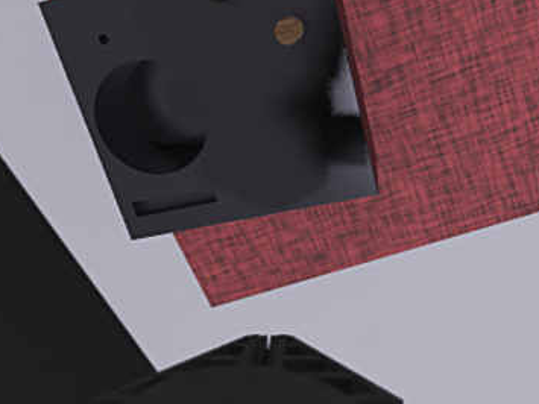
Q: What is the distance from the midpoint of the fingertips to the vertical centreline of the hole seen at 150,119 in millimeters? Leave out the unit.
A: 85
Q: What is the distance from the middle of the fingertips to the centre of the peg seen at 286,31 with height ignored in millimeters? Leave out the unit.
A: 88
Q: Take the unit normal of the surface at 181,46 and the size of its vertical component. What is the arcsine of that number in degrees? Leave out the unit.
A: 90
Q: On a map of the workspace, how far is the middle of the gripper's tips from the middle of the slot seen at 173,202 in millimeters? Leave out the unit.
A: 64
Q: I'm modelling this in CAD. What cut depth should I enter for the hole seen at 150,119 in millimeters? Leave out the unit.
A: 32
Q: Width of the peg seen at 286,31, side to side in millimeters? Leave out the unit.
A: 10
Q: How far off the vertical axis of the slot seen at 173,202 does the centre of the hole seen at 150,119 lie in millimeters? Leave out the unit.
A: 41
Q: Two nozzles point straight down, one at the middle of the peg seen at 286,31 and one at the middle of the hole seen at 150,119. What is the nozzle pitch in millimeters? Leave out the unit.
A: 76
